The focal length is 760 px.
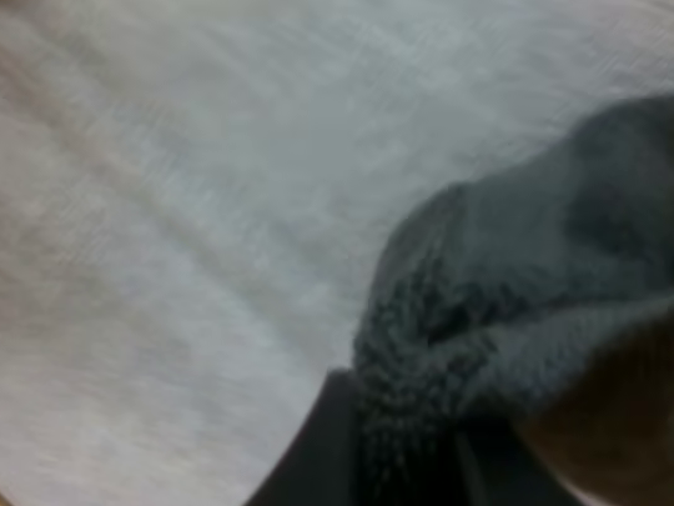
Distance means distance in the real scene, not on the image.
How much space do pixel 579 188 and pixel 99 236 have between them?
20.1 cm

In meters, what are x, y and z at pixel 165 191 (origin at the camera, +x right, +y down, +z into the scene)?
(-0.073, -0.026, 0.325)

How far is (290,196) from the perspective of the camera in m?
0.312

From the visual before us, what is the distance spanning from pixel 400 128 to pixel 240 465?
0.154 metres

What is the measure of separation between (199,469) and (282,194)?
0.121m

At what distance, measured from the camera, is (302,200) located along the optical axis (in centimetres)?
31.1

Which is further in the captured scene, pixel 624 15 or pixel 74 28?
pixel 74 28

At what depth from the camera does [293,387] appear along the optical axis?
31.3 centimetres

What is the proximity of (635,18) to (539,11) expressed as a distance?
35 millimetres

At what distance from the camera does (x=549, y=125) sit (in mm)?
288

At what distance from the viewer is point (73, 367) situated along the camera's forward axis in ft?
1.105

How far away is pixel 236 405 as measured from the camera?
0.319m

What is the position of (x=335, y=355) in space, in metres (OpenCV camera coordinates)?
(-0.001, 0.042, 0.308)

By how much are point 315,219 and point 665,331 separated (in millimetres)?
143

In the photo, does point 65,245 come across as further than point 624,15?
Yes

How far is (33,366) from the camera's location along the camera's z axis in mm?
341

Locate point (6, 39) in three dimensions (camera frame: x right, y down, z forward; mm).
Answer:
(-145, -94, 340)

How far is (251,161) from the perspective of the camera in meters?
0.316

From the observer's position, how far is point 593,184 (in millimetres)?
293

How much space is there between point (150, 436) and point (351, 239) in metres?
0.122
